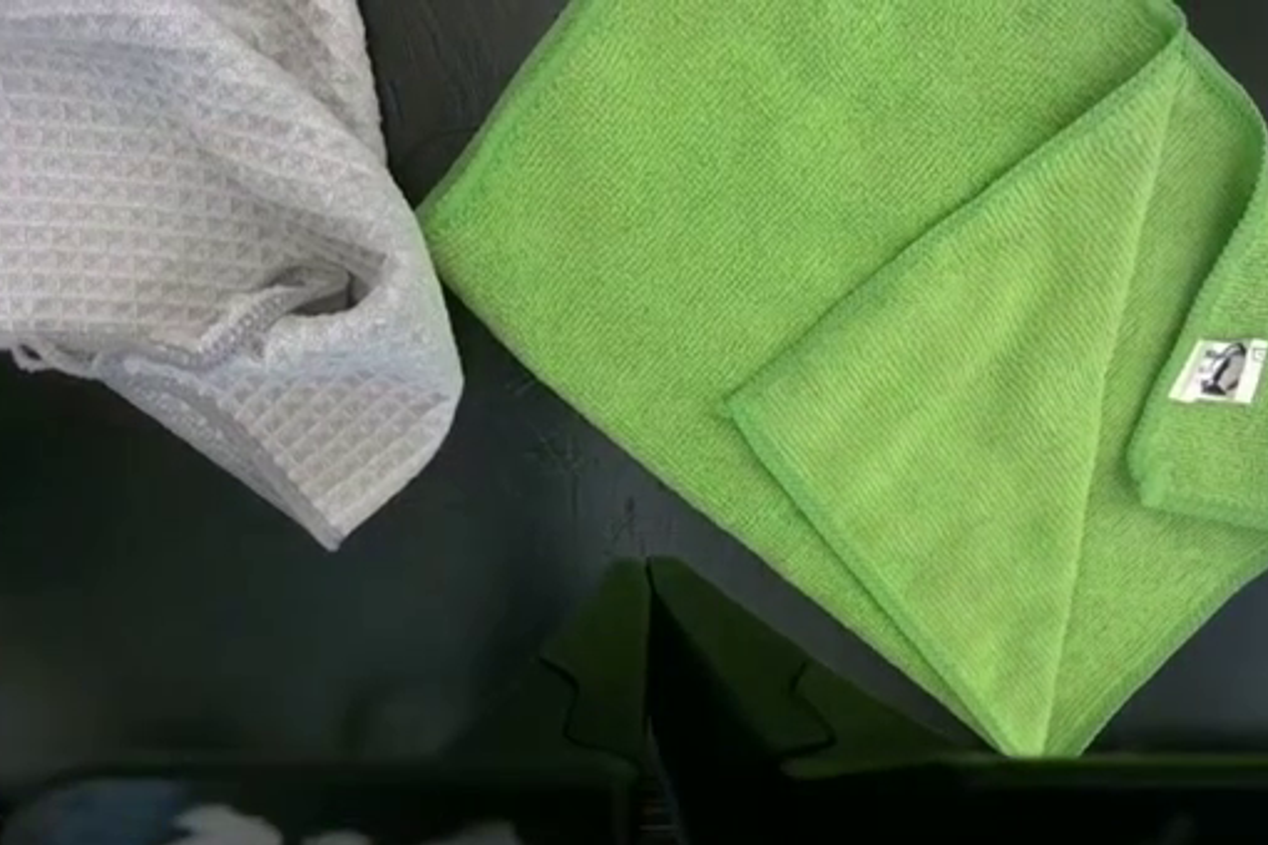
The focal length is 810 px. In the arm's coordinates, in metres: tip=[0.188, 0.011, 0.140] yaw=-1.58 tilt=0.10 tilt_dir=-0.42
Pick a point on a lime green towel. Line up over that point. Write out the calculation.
Lime green towel: at (886, 296)
Where the gripper would land: (576, 383)
Error right in the image ≈ 0.098 m
Error up in the image ≈ 0.027 m
Image right, in the arm's axes = (cos(yaw), sin(yaw)) = (cos(-1.58), sin(-1.58)) = (-0.009, -1.000)
Image up, in the arm's axes = (-sin(yaw), cos(yaw)) = (1.000, -0.009)
Move = error right × image right + error up × image up = 0.098 × (-0.009, -1.000) + 0.027 × (1.000, -0.009) = (0.026, -0.098) m
Target = tip + move = (0.188, 0.011) + (0.026, -0.098) = (0.214, -0.087) m
Distance to move = √(0.026² + (-0.098)²) = 0.101 m
Lined up before the move (within 0.02 m)? 0.101 ≥ 0.02, so no
